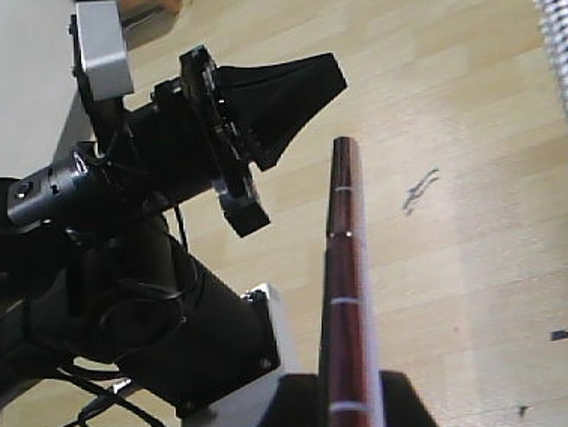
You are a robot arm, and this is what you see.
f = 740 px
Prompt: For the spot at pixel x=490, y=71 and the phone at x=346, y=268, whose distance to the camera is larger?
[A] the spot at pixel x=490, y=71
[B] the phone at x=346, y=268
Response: A

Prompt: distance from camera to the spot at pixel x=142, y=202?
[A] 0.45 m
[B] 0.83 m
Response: A

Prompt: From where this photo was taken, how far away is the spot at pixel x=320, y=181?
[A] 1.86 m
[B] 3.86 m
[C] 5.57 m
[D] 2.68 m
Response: A

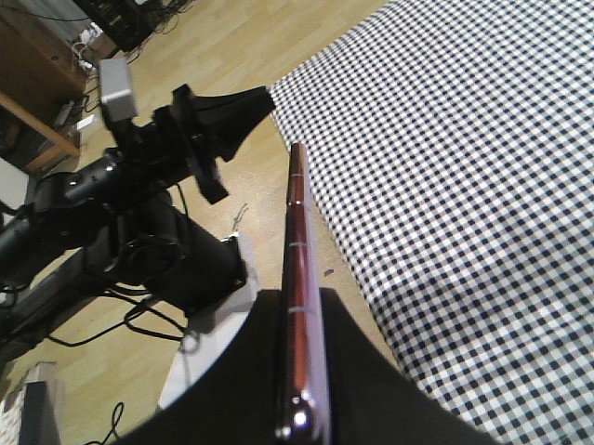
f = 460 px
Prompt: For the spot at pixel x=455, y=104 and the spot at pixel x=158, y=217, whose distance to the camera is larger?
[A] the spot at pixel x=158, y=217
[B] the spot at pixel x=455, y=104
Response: B

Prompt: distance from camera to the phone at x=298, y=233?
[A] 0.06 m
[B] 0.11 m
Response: B

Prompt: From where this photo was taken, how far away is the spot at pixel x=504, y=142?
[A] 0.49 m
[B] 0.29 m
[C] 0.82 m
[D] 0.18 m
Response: C

